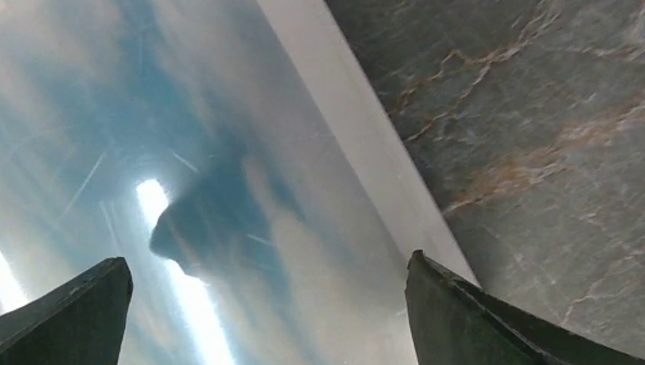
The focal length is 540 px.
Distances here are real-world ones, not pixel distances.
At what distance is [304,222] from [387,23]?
0.06 meters

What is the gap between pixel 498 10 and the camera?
143mm

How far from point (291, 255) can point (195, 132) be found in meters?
0.04

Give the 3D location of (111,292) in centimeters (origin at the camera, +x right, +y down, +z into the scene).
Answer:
(-5.1, 2.7, 12.5)

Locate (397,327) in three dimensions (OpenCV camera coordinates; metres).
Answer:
(0.022, 0.044, 0.163)

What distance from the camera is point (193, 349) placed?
6.66 inches

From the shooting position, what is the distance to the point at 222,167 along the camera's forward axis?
0.15 meters

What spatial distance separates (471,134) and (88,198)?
0.11 m

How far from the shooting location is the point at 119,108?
0.499ft

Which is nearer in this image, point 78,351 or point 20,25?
point 78,351

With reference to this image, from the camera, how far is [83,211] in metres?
0.16

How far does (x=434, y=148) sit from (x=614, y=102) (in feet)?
0.15

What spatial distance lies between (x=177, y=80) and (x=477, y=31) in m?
0.08

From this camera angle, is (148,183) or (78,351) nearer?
(78,351)

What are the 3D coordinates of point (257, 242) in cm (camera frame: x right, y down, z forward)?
(-1.9, 1.8, 15.9)

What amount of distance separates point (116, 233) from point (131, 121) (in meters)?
0.04

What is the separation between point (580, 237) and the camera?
15.5 cm

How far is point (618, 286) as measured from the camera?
0.519 feet

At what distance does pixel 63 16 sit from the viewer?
0.483 ft

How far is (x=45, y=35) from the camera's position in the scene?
149mm

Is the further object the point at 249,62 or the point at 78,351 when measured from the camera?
the point at 249,62
